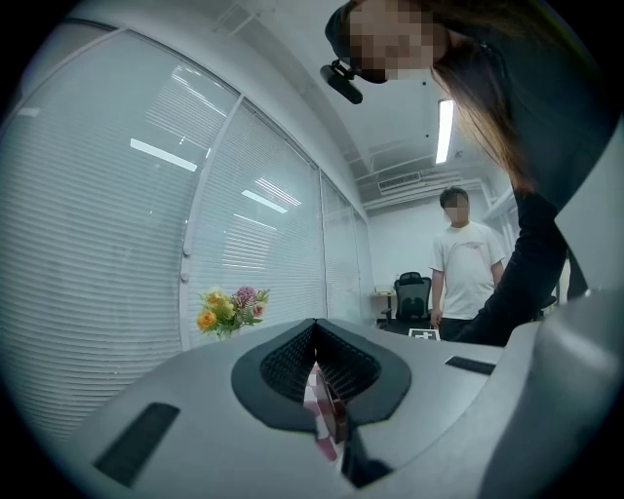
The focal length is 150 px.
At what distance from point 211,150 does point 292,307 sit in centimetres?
101.6

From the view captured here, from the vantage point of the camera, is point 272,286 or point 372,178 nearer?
point 272,286

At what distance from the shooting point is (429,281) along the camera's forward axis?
1.572 m

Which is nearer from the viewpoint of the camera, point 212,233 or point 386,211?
point 212,233

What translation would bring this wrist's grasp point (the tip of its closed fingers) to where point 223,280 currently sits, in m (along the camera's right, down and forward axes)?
(-0.403, 0.084, 0.480)

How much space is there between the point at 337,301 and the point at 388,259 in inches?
81.16

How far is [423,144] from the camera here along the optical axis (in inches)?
81.63

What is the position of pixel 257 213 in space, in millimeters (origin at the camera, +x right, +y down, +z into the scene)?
(-315, -204, 803)

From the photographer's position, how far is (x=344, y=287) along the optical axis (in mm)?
1673

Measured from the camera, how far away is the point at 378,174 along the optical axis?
115.62 inches

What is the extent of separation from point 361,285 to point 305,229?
1.512 m

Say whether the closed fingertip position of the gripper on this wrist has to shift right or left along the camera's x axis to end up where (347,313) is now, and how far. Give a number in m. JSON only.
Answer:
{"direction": "right", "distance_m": 0.403}

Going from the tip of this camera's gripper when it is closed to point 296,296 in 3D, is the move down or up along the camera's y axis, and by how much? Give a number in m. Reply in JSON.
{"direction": "down", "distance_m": 0.270}

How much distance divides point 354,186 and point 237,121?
251.4 cm

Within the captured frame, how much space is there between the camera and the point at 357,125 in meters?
1.883

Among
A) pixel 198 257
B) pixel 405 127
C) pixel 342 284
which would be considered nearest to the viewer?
pixel 198 257

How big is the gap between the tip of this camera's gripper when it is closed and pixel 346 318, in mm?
1712

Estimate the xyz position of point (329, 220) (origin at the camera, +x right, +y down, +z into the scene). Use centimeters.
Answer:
(17.7, -31.4, 158.0)

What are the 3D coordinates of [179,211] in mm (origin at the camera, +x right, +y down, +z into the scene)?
(-533, -155, 463)

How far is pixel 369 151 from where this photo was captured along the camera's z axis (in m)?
2.382

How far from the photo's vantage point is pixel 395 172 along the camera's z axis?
282.1cm

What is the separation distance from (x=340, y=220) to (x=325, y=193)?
440 millimetres

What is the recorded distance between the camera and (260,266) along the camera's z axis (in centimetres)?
77.5

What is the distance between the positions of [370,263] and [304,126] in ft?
8.771

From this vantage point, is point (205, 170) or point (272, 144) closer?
point (205, 170)

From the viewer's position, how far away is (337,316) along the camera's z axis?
1425mm

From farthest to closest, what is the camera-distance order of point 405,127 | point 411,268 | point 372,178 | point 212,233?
point 372,178 → point 411,268 → point 405,127 → point 212,233
